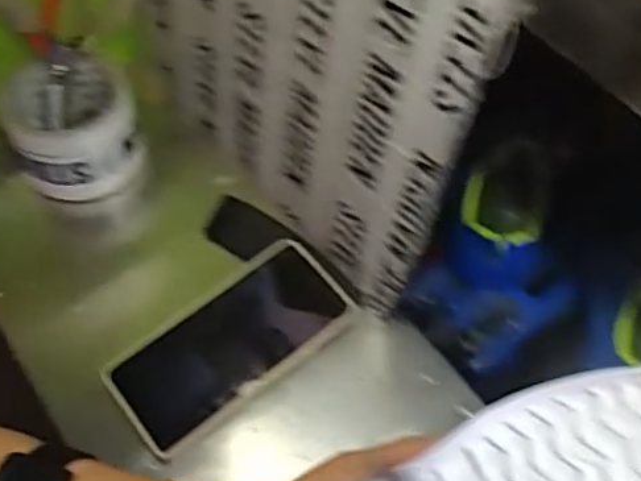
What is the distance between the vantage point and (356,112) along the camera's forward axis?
1.477 ft

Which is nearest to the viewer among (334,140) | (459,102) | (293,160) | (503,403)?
(503,403)

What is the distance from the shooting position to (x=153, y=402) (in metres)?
0.501

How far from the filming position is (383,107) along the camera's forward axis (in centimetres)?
42.7

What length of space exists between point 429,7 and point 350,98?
9.8 centimetres

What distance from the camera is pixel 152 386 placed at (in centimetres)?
50.7

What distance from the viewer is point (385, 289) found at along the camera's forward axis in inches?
20.68

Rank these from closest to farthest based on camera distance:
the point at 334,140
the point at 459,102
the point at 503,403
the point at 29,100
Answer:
the point at 503,403 < the point at 459,102 < the point at 334,140 < the point at 29,100

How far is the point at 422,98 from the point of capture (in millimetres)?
394

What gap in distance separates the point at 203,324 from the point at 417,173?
0.198 m

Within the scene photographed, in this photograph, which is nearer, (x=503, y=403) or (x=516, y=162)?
(x=503, y=403)

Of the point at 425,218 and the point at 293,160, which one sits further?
the point at 293,160

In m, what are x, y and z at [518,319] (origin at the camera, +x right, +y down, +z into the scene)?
(0.152, 0.061, 0.576)

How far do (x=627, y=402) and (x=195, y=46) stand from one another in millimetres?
424

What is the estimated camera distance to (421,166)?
42.2 cm

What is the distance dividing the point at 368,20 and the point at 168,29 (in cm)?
27.2

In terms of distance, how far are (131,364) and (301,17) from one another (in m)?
0.257

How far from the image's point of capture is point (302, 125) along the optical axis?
51.5cm

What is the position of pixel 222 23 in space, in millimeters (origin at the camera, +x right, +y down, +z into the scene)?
(-71, -157, 538)

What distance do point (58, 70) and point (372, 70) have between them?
29.6 centimetres

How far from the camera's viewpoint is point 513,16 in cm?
33.0

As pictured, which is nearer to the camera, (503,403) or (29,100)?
(503,403)

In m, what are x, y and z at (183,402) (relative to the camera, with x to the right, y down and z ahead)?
(-0.092, 0.109, 0.503)
